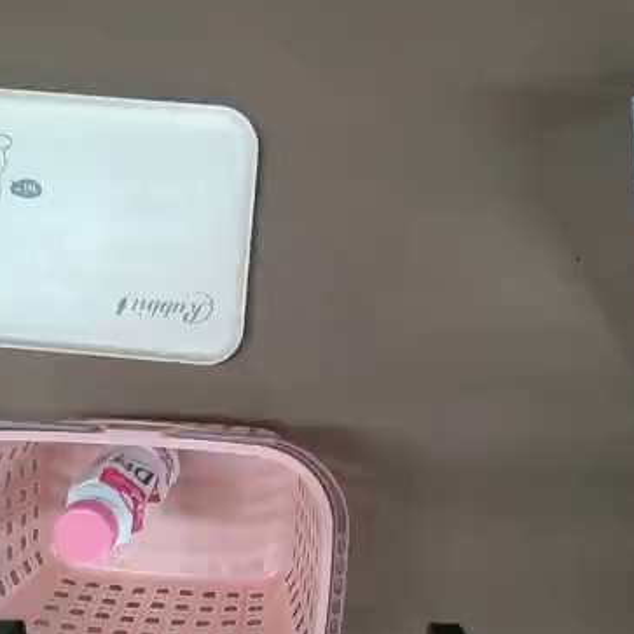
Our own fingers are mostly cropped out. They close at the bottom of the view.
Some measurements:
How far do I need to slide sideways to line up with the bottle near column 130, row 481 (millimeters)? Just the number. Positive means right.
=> -97
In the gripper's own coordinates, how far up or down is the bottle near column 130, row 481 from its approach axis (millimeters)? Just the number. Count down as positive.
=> 41
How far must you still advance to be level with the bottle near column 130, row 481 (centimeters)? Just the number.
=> 33.3
